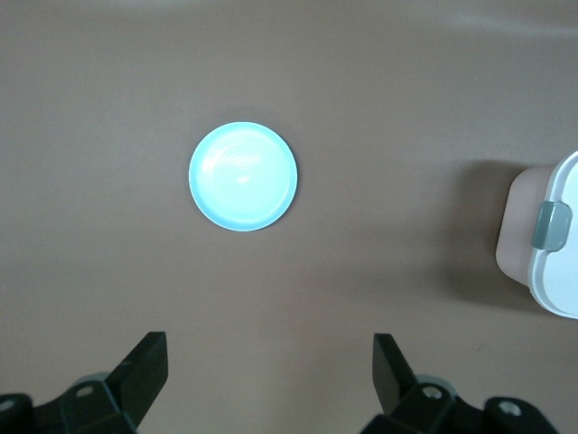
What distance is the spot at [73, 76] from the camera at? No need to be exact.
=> 60 cm
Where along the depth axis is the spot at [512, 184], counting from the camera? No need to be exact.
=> 60 cm
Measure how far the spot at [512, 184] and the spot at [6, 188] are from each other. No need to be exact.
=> 89 cm
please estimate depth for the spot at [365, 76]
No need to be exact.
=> 60 cm
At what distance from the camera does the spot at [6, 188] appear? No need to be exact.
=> 62 cm
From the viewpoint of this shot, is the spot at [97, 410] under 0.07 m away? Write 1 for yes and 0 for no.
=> 0
